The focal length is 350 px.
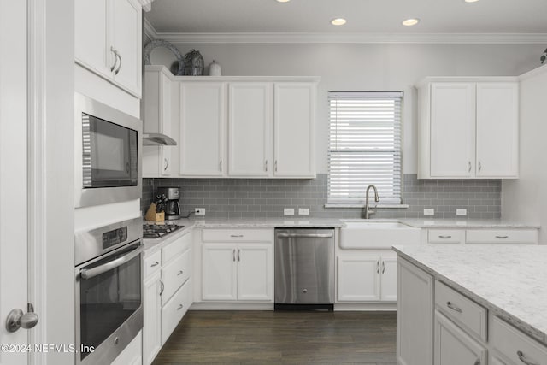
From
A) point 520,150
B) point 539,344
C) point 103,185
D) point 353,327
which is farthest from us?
point 520,150

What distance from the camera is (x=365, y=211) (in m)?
4.13

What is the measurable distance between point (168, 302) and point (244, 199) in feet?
5.50

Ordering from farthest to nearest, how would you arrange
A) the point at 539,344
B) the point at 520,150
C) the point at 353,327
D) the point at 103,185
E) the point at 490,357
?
the point at 520,150
the point at 353,327
the point at 103,185
the point at 490,357
the point at 539,344

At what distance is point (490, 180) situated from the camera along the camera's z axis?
414 cm

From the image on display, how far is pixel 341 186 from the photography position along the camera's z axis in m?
4.23

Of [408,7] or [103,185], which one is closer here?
[103,185]

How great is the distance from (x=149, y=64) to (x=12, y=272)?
2.99 meters

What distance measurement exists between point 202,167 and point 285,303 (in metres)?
1.66

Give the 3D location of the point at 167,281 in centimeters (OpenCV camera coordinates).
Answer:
(-80, 75, 266)

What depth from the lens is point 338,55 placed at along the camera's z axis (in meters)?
4.12

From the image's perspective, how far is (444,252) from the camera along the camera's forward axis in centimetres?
206

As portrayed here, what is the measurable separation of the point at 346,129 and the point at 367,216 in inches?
41.8

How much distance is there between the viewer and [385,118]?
13.8 feet

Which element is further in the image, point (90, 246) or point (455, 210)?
point (455, 210)

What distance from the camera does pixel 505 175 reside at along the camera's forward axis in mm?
3807

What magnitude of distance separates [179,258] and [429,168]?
2.75m

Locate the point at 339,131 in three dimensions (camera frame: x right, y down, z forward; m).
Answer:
(0.79, -0.61, 4.21)

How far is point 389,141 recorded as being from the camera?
4215 millimetres

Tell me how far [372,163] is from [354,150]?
0.89ft

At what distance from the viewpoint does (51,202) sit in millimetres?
1185

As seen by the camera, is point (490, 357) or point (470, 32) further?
point (470, 32)

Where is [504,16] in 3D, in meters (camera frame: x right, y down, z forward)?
(2.38, -1.70, 3.62)
